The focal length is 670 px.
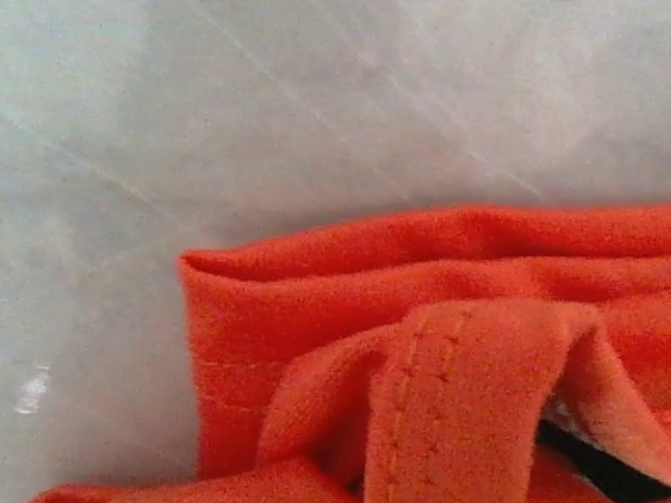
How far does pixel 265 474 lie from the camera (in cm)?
7.2

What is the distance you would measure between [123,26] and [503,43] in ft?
0.131

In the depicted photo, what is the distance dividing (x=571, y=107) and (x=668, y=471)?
0.139 ft

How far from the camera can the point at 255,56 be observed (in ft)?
0.238

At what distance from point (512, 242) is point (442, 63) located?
22 millimetres

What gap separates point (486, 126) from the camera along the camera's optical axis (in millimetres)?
78

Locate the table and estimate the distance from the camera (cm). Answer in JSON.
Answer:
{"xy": [33, 388], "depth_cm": 8.6}

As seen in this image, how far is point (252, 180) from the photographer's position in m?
0.078

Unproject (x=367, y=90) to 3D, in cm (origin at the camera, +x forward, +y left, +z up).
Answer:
(7.5, -0.4, 1.8)

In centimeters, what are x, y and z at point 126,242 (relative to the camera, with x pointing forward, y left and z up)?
(7.9, 2.4, 0.1)

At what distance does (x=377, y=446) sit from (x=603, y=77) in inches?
1.96

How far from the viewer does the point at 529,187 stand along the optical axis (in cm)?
8.1

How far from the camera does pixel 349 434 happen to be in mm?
72

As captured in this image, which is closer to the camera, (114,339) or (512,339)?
(512,339)

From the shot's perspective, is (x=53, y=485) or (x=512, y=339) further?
(x=53, y=485)

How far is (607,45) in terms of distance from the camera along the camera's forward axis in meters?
0.075

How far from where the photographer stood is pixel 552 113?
0.255 feet
